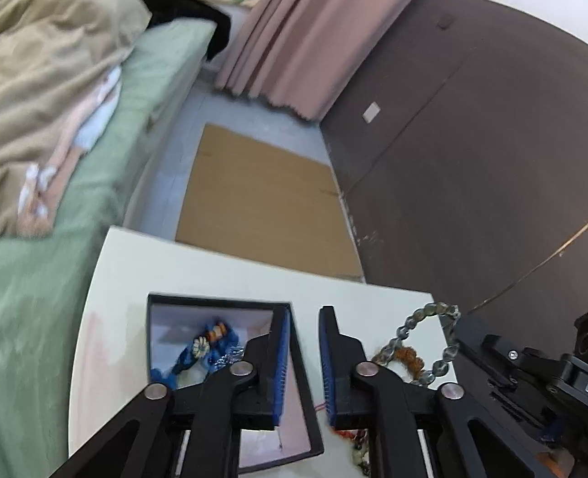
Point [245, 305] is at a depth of 19.2 cm.
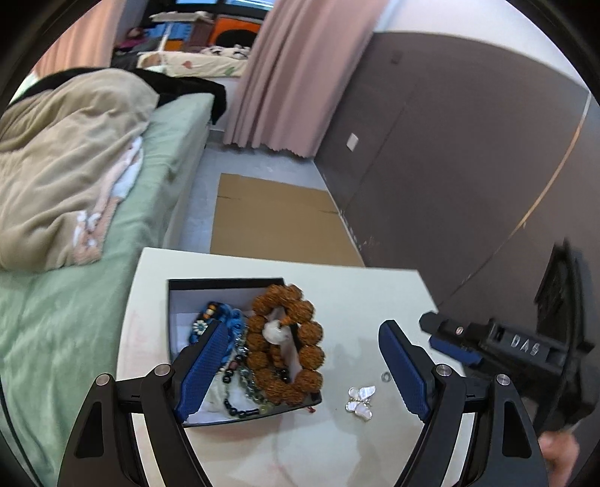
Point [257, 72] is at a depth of 101.7 cm.
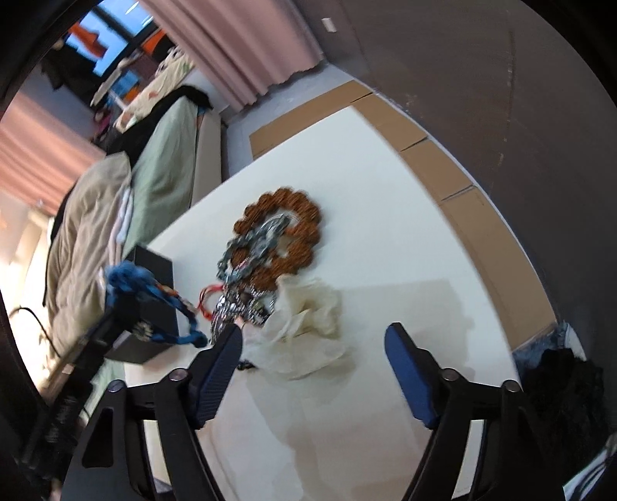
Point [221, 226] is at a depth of 24.9 cm.
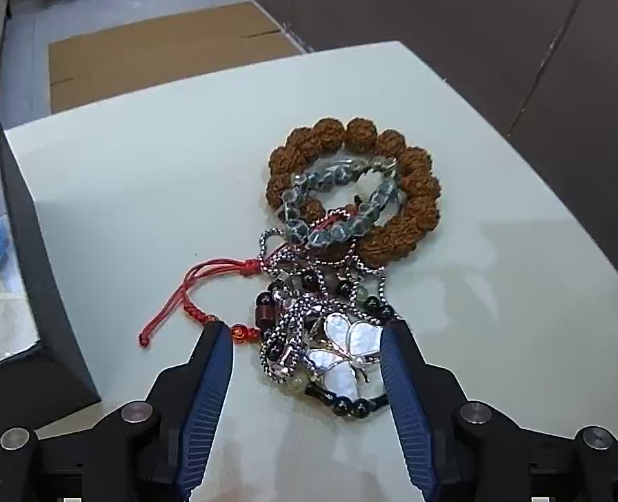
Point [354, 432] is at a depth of 15.5 cm.
